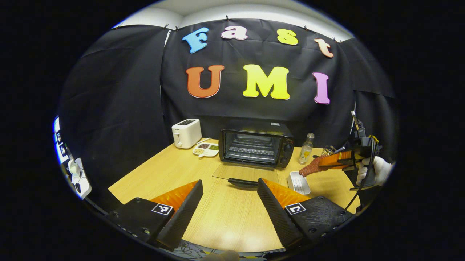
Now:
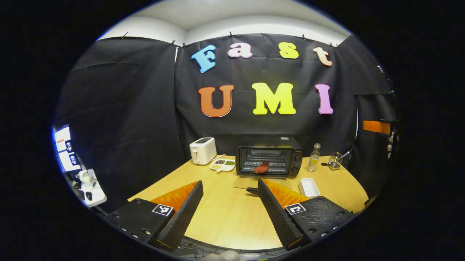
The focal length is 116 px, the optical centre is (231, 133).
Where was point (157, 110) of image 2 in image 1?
[141, 91]
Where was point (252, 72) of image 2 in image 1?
[245, 54]
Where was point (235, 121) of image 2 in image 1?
[223, 103]
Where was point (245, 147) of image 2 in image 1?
[231, 131]
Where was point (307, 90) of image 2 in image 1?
[303, 77]
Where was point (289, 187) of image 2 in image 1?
[277, 179]
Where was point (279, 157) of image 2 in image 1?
[268, 145]
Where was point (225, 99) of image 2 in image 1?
[213, 79]
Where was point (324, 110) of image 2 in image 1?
[321, 99]
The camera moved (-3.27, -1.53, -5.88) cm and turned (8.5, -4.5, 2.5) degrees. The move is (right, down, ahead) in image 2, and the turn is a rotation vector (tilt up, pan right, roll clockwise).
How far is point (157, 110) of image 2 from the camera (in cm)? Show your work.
Same point in image 1: (141, 91)
Lens distortion: too large to triangulate
Estimated depth ≈ 74.8 cm
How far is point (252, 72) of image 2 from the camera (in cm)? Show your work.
Same point in image 1: (245, 54)
Lens distortion: too large to triangulate
Estimated depth ≈ 78.8 cm
